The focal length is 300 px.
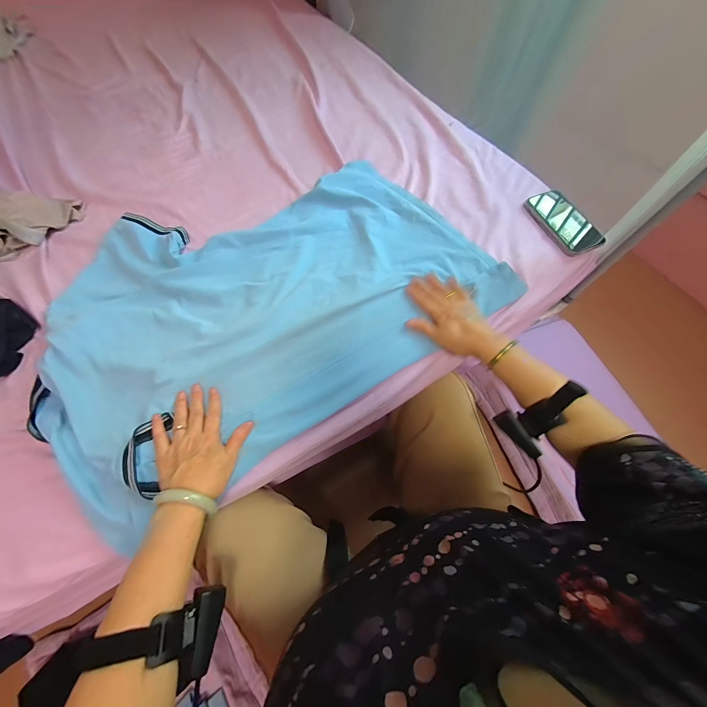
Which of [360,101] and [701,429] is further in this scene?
[701,429]

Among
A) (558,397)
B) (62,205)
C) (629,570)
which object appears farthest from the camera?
(62,205)

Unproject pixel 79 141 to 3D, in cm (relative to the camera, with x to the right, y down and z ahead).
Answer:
(-63.3, -49.1, 69.1)

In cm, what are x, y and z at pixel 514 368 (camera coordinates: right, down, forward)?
(22.0, 2.0, 40.9)

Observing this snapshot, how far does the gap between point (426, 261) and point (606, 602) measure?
48.4cm

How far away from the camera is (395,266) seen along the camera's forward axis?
1.757ft

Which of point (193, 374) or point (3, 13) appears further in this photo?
point (3, 13)

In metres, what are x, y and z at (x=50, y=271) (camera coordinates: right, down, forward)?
(-0.545, -0.147, 0.538)

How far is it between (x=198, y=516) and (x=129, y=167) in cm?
74.6

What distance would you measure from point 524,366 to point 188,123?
89.9cm

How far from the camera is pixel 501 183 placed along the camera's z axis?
0.618m

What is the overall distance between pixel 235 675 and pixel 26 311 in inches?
31.91

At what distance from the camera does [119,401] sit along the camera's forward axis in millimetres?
418

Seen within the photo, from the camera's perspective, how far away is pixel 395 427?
1.968 ft

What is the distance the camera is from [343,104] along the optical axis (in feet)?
2.466

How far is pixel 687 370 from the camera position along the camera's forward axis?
3.749ft

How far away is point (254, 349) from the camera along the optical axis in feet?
1.541

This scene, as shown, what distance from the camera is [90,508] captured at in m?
0.371

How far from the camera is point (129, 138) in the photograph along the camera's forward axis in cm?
69.7

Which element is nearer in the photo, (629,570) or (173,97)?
(629,570)

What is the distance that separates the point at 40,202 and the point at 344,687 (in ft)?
2.792

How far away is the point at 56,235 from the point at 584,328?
1846 millimetres

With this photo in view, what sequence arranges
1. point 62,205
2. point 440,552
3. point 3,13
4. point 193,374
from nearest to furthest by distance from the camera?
1. point 440,552
2. point 193,374
3. point 62,205
4. point 3,13
